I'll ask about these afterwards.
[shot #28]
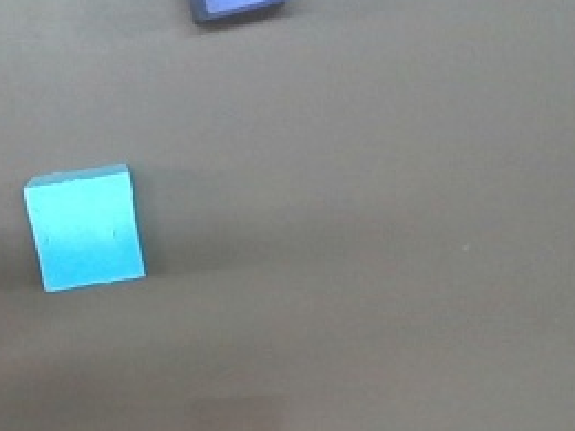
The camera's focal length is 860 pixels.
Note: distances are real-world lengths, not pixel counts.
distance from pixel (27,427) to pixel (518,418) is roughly 339 mm
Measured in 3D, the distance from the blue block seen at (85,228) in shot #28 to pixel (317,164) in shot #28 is 162 mm.
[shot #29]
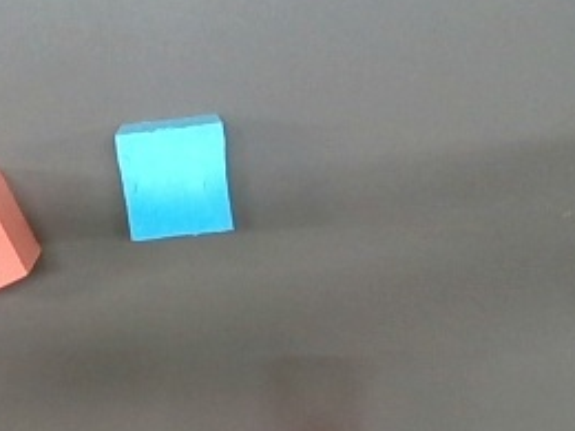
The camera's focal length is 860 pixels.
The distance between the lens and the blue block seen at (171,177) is 472 mm.
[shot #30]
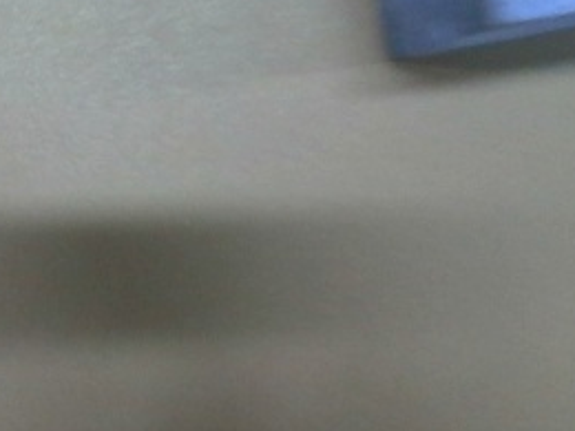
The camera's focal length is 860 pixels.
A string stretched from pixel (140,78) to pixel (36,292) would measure 55 mm.
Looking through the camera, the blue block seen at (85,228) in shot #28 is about 470 mm away.
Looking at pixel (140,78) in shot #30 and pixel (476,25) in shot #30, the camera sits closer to pixel (476,25) in shot #30.
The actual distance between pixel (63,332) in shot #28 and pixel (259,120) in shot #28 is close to 185 mm.
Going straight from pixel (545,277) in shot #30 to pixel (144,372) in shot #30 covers 99 mm.
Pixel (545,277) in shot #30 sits 218 mm from the camera.
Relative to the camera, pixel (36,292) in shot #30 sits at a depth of 195 mm.
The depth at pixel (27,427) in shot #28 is 541 mm.
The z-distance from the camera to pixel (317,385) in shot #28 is 582 mm.
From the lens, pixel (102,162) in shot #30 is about 195 mm away.
